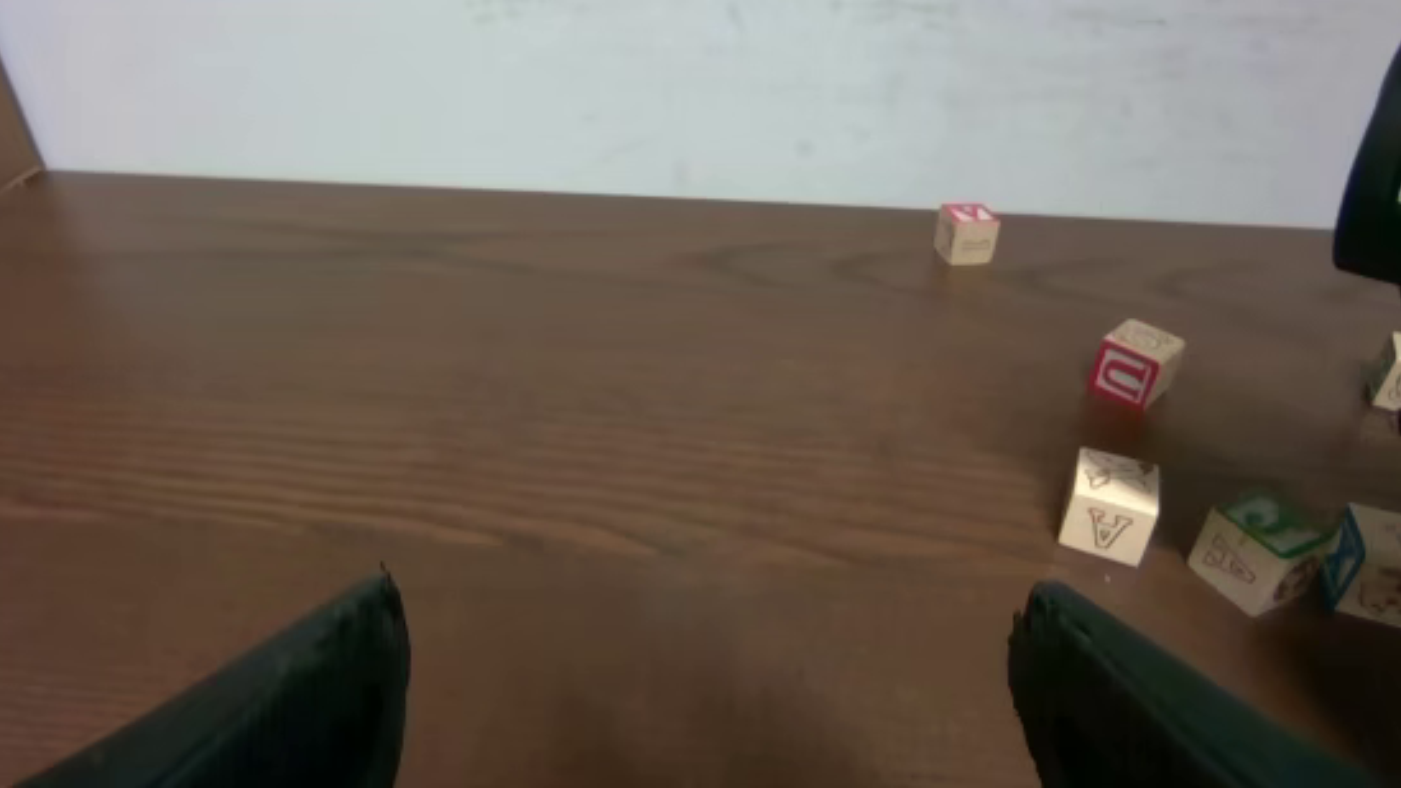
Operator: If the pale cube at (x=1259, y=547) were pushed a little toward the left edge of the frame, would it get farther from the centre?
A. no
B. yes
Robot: A
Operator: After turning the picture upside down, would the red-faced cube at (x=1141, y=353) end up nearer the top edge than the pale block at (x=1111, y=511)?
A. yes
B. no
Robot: B
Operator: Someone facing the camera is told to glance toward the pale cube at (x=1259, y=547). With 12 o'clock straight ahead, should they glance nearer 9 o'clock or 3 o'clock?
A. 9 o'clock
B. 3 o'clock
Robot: A
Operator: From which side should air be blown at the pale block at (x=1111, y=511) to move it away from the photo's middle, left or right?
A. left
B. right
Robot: A
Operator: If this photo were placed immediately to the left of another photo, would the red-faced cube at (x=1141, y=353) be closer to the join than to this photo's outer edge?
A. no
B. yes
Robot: B
